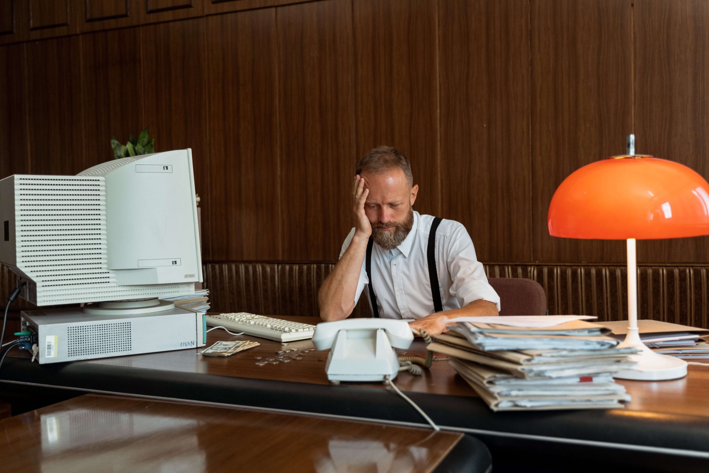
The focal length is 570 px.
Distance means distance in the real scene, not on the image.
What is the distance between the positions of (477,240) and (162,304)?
7.83ft

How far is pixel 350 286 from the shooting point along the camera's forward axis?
7.75 ft

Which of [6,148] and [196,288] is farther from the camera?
[6,148]

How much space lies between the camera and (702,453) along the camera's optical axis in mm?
971

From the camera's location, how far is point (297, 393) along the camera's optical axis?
125 cm

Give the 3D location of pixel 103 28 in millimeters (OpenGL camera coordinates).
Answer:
(-2108, 1742, -4820)

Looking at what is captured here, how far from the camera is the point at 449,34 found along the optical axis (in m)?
3.82

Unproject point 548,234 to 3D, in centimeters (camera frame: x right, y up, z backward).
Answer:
(124, 2, -367)

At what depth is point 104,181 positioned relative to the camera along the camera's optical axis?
1722 millimetres

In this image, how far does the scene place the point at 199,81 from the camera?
4.54 meters

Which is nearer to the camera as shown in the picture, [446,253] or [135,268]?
[135,268]

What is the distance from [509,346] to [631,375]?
1.21 feet

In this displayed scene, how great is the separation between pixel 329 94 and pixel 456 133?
3.22 ft

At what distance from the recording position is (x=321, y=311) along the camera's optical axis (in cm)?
239

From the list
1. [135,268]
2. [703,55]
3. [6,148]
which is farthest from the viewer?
[6,148]

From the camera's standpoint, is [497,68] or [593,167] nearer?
[593,167]

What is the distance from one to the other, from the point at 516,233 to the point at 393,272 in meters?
1.50

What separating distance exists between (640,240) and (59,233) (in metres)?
3.09

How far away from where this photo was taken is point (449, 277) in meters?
2.44

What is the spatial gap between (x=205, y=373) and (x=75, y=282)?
1.81ft

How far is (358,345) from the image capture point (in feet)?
4.36

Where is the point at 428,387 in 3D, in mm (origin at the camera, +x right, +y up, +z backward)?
(159, -324, -1236)

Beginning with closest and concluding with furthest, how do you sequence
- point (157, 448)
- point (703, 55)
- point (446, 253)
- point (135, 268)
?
1. point (157, 448)
2. point (135, 268)
3. point (446, 253)
4. point (703, 55)
